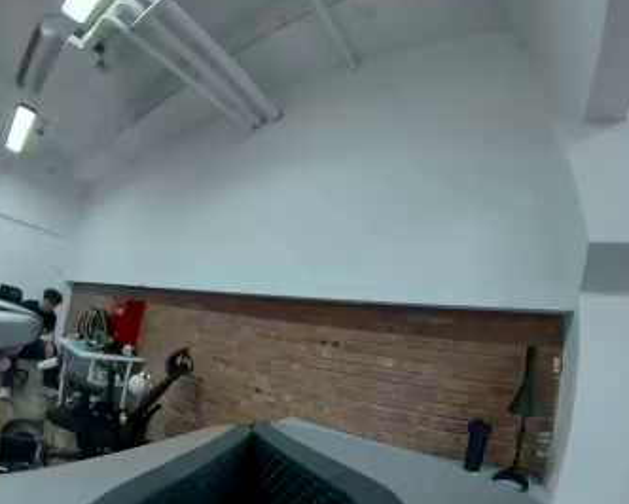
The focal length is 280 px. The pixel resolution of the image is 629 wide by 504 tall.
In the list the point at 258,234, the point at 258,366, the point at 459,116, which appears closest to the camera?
the point at 459,116

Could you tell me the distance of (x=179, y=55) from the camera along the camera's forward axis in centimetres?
162.3

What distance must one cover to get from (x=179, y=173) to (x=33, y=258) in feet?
9.17

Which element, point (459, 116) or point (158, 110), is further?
point (158, 110)

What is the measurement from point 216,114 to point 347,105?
1307 millimetres

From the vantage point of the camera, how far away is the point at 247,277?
168.0 cm

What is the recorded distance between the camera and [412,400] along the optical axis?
1204 mm

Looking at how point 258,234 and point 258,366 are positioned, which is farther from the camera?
point 258,234

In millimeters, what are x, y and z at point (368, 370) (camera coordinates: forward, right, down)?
(1336, 276, 569)

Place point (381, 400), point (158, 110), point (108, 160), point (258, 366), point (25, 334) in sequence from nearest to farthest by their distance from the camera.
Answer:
point (25, 334) → point (381, 400) → point (258, 366) → point (158, 110) → point (108, 160)

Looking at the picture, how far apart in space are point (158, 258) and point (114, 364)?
97.8cm

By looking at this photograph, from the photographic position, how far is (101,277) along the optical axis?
8.544 ft

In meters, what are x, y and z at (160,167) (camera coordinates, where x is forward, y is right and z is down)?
(2.670, -1.576, -0.920)

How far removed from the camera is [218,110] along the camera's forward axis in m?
2.37

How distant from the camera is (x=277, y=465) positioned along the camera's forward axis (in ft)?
0.28

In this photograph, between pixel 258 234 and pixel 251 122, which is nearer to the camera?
pixel 258 234

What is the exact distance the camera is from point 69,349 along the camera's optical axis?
5.476 ft

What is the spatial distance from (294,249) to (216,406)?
113.4cm

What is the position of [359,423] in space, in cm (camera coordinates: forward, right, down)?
(125.5, 24.1, 81.7)

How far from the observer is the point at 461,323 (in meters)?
1.24

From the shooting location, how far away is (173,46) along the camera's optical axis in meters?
1.45

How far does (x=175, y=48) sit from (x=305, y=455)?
2.10 metres

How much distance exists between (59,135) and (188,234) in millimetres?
2485
